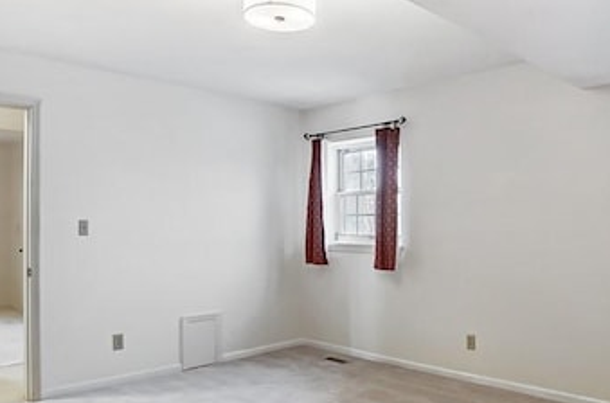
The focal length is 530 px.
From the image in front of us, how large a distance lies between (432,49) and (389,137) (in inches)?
45.3

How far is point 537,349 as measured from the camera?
12.2 ft

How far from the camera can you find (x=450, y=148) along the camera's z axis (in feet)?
14.3

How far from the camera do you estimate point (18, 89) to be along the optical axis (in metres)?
4.00

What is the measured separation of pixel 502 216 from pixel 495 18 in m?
1.93

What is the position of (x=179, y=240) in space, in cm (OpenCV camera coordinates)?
(-108, 35, 474)

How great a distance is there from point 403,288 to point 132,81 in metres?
2.88

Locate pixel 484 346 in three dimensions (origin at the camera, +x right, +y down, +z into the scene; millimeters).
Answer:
(1444, 1159, 4009)

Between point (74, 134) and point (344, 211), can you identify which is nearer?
point (74, 134)

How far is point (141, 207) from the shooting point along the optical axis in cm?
452

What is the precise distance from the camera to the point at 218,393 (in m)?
3.94

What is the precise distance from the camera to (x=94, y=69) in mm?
4339

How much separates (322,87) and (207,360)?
267 centimetres

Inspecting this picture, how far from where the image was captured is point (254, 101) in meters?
5.34

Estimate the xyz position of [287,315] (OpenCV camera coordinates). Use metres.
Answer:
(-0.17, 1.21, 5.50)

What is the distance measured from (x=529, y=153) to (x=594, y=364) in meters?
1.59

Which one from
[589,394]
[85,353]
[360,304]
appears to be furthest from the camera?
[360,304]

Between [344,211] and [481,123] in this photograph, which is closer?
[481,123]

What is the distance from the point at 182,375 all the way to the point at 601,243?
346 centimetres

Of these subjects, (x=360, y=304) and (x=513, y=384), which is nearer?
(x=513, y=384)

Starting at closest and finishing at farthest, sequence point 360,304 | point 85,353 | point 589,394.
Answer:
point 589,394
point 85,353
point 360,304

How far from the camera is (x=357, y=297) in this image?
16.4 ft

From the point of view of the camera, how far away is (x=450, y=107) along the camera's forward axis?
14.3ft
